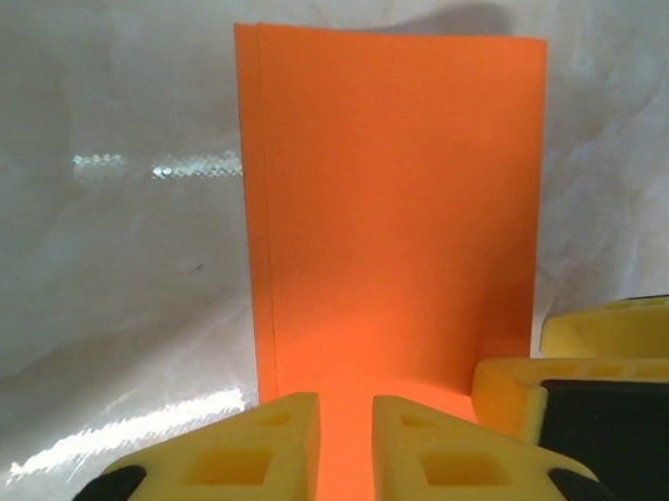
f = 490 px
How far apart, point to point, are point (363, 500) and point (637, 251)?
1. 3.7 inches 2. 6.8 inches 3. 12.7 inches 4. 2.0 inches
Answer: 2
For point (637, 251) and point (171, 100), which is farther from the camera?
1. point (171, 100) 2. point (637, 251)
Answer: 2
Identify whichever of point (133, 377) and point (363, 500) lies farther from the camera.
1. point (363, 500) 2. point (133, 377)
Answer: 1
